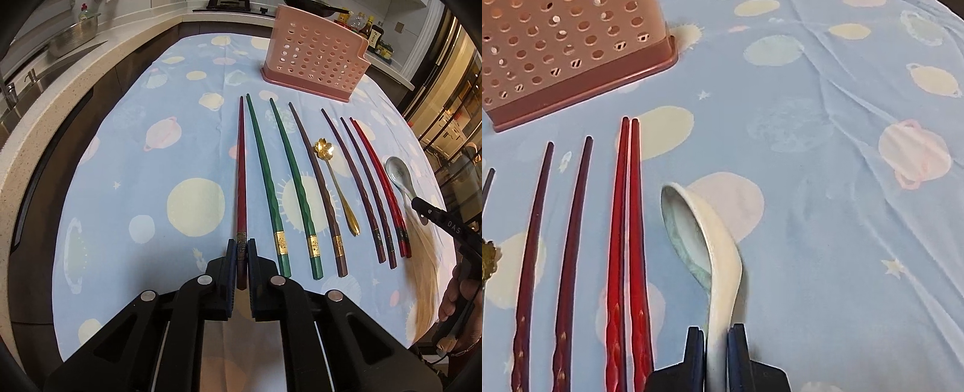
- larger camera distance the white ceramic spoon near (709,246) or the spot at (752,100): spot at (752,100)
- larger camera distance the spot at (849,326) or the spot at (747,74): spot at (747,74)
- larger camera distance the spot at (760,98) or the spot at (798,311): spot at (760,98)
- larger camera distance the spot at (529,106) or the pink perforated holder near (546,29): spot at (529,106)
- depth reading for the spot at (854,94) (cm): 21.8
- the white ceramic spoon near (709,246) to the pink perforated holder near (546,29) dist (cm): 21.9
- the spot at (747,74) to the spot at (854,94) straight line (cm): 7.7
